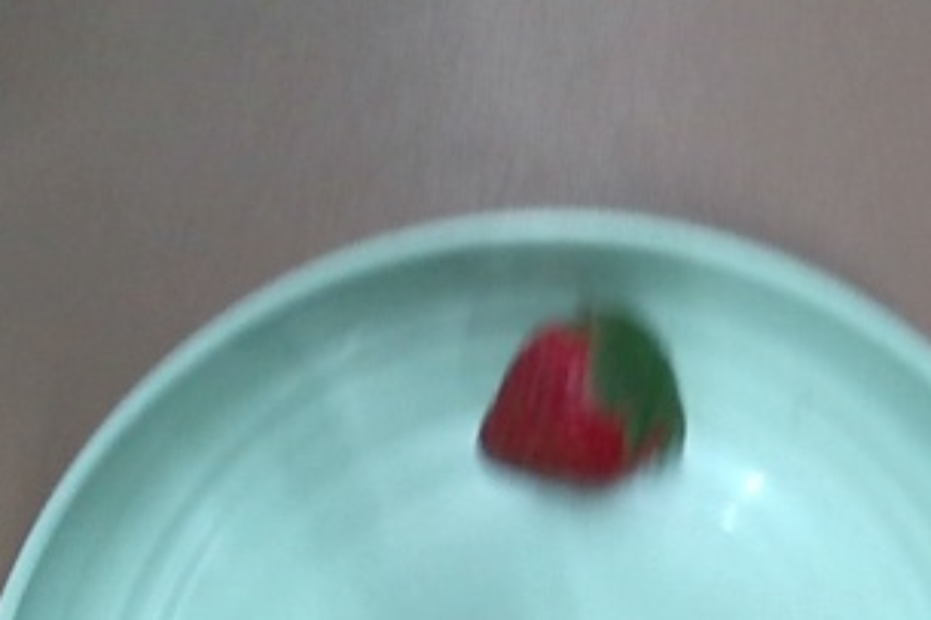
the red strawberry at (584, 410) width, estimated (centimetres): 3.6
